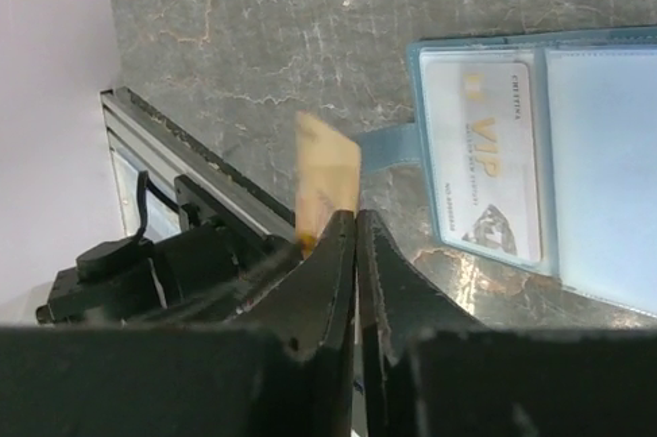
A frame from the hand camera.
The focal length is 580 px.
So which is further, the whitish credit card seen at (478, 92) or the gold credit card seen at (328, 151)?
The whitish credit card

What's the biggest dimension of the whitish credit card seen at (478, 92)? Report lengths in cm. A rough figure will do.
9 centimetres

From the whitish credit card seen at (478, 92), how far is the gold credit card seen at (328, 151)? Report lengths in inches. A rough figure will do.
4 inches

